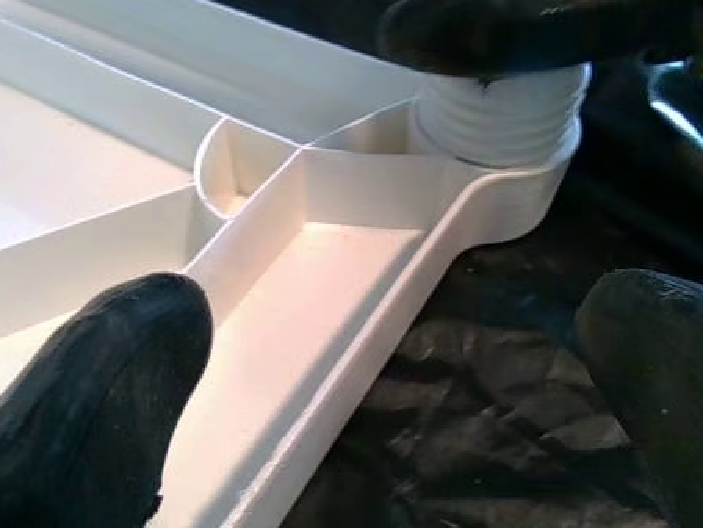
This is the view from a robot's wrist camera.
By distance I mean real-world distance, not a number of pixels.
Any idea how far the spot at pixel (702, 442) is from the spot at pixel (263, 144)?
~4.8 inches
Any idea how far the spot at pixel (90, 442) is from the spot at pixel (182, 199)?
~3.9 inches
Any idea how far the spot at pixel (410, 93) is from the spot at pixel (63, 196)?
~4.3 inches
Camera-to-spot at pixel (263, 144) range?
It's 6.5 inches away.
